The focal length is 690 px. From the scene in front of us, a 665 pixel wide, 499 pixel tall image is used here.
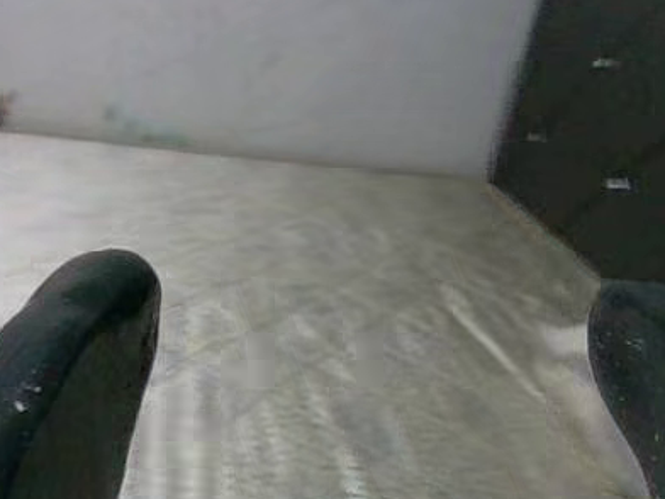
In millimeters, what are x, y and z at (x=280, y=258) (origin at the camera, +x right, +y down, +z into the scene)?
(-79, 14, 1046)

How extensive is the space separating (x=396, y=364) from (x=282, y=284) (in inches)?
8.53

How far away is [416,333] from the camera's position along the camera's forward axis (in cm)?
92.2

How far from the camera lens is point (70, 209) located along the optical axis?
1.059 metres

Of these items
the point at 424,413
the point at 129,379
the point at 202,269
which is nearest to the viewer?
the point at 129,379

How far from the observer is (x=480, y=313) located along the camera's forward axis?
1012 mm

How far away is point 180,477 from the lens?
615mm

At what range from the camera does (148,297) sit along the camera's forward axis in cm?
9.5

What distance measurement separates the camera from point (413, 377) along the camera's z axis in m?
0.830

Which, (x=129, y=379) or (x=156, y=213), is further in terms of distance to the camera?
(x=156, y=213)

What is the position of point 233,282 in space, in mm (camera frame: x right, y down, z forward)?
(-138, 46, 953)

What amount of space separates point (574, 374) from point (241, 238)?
53.6 centimetres

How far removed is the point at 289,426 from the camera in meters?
0.706

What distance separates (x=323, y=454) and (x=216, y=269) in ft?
1.236

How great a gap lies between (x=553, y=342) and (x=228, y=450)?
16.93 inches

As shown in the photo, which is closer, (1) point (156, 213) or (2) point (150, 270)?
(2) point (150, 270)

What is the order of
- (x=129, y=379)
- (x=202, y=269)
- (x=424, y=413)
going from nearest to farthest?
(x=129, y=379) < (x=424, y=413) < (x=202, y=269)

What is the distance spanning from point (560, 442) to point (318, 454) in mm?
288

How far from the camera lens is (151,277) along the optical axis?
3.80 inches

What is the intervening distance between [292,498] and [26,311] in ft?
1.906

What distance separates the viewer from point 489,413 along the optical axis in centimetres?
79.3

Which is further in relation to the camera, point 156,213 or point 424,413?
point 156,213

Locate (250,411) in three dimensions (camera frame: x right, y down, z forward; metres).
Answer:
(-0.086, 0.169, 0.713)
